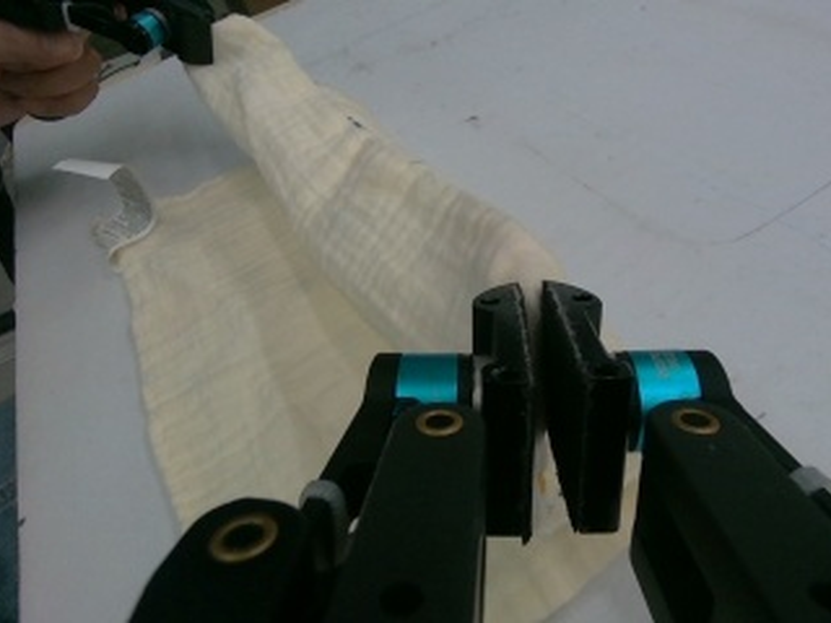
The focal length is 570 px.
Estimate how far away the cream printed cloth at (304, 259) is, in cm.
21.7
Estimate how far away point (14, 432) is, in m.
0.34
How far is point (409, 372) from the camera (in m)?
0.09
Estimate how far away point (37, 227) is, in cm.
34.0
